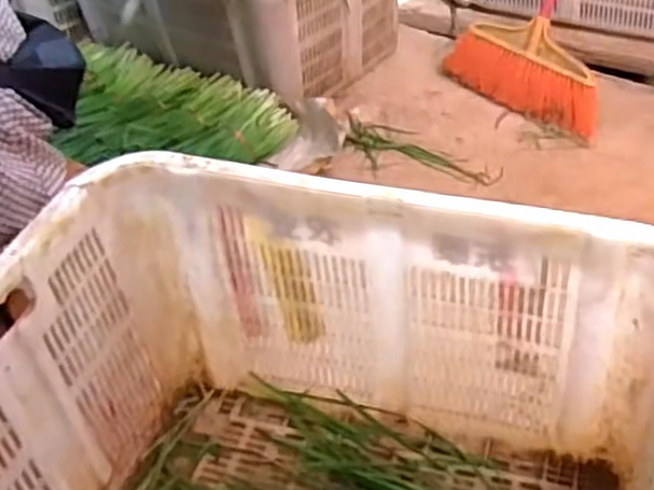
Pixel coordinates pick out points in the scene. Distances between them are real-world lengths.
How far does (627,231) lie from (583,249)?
0.048 metres

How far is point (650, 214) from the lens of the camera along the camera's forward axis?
1215mm

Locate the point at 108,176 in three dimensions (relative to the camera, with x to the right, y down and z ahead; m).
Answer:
(-0.231, -0.078, 0.890)

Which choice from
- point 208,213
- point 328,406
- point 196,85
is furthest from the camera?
point 196,85

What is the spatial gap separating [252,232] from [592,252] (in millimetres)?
380

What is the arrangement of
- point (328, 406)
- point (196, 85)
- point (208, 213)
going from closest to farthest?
point (208, 213) < point (328, 406) < point (196, 85)

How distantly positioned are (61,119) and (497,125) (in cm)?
77.5

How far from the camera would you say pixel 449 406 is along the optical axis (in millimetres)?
982

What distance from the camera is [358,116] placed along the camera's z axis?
152.2 centimetres

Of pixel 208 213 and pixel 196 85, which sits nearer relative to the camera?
pixel 208 213

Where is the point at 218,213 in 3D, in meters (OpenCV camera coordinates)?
(-0.117, -0.037, 0.906)

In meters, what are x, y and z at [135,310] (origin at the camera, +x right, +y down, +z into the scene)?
(-0.220, 0.073, 0.987)

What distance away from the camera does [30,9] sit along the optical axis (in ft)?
5.580

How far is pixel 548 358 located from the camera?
0.879 metres

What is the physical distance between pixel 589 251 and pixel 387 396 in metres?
0.362

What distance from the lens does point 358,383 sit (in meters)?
1.015

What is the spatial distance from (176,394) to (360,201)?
41.1 centimetres

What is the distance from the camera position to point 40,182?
98.8cm

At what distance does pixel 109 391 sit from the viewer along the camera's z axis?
3.204 feet

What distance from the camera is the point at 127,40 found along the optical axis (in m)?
1.633

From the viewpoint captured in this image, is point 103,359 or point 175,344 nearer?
point 103,359

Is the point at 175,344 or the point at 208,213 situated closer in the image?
the point at 208,213

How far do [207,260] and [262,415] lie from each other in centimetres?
22.3
